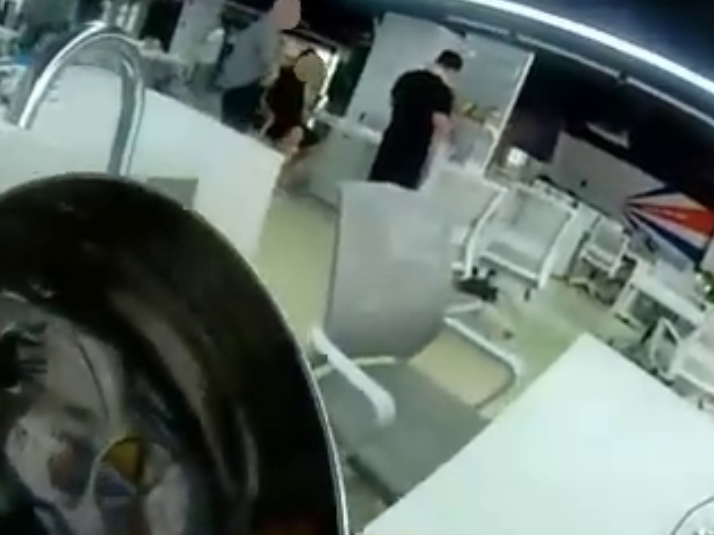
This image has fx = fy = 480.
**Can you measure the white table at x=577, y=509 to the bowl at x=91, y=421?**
Somewhere around 60.2 cm.

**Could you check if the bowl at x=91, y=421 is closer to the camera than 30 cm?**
yes

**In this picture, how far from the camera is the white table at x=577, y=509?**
Around 52.7 cm.

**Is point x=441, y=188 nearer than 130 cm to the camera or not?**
no

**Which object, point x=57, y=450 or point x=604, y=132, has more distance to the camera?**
It would be point x=604, y=132.

